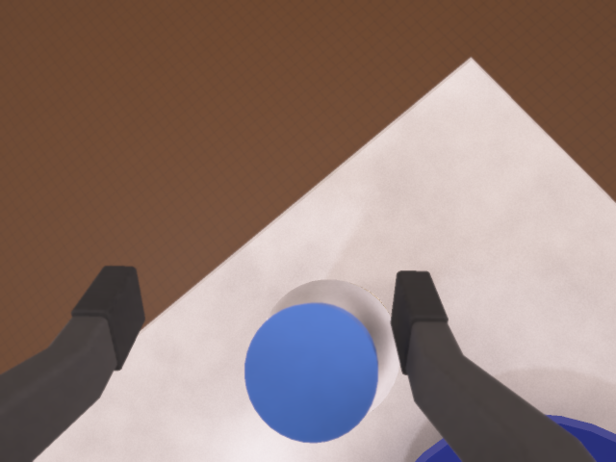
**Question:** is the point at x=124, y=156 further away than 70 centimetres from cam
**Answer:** yes

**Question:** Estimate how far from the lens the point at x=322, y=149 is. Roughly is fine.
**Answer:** 119 centimetres

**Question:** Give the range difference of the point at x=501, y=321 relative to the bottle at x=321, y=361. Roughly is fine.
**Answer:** 12 centimetres

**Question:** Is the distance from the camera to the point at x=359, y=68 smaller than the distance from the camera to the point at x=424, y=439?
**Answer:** no

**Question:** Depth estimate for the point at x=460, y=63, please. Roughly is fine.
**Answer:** 116 centimetres

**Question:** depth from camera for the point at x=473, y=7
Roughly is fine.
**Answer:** 118 centimetres

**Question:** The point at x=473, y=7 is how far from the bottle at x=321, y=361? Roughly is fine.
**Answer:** 129 centimetres

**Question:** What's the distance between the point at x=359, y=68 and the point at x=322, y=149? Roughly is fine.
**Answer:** 23 centimetres

